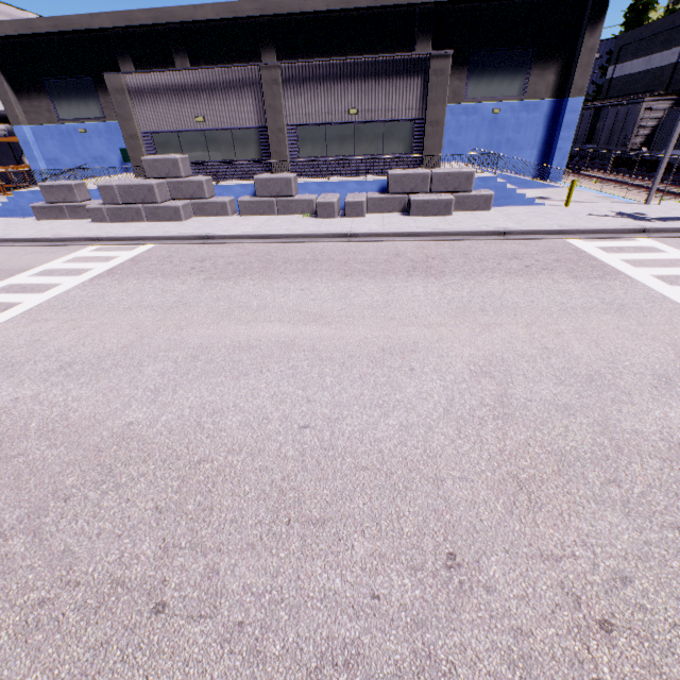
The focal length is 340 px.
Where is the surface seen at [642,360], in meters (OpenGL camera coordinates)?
(5.37, -0.37, -6.04)

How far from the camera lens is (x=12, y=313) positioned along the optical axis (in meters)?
8.77

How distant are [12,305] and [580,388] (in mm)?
13455

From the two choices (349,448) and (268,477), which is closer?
(268,477)

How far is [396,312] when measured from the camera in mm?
8008

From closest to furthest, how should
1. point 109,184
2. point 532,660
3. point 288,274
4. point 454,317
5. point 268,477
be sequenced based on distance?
1. point 532,660
2. point 268,477
3. point 454,317
4. point 288,274
5. point 109,184

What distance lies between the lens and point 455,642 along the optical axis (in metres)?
2.81

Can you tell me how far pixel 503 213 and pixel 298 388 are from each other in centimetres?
1468

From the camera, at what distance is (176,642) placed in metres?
2.88

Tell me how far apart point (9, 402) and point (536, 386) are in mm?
8768

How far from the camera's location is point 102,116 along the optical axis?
25578 millimetres

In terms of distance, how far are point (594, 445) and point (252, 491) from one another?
4446mm

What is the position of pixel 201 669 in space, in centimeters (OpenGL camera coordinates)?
(-111, -264, -272)

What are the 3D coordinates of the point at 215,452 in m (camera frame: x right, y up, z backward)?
(-1.70, -1.52, -4.62)

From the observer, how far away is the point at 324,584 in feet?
10.5

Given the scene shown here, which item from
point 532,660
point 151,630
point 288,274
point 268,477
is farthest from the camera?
point 288,274

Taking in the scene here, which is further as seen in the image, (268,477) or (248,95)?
(248,95)

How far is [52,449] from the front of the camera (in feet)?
15.6

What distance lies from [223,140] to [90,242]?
8722mm

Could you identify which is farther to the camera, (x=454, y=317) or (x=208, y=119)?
(x=208, y=119)

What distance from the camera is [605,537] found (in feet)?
11.4

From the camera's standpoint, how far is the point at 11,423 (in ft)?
17.3

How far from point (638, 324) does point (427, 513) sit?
21.8ft
